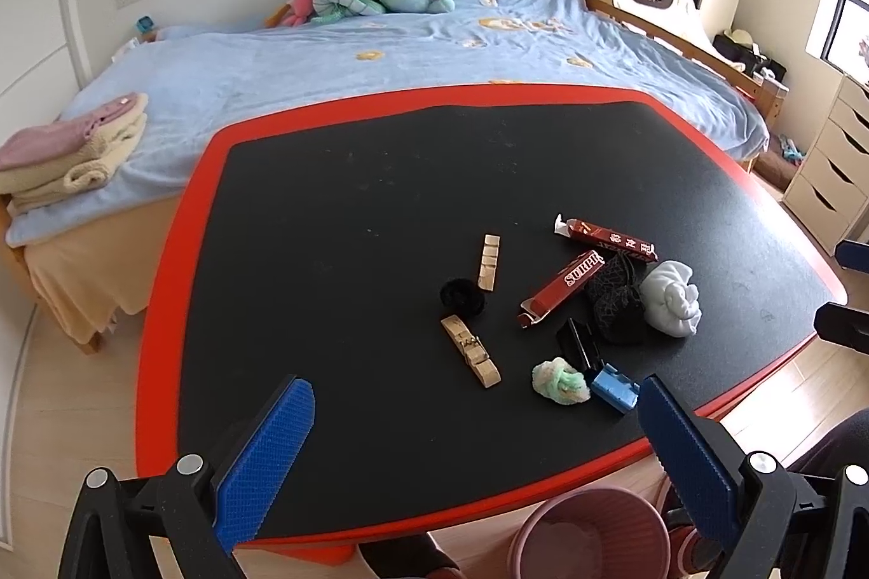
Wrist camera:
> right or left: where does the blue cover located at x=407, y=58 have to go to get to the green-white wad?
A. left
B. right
B
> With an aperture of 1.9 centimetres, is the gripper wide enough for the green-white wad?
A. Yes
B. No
B
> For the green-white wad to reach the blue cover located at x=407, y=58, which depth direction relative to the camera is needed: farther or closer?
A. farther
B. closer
A
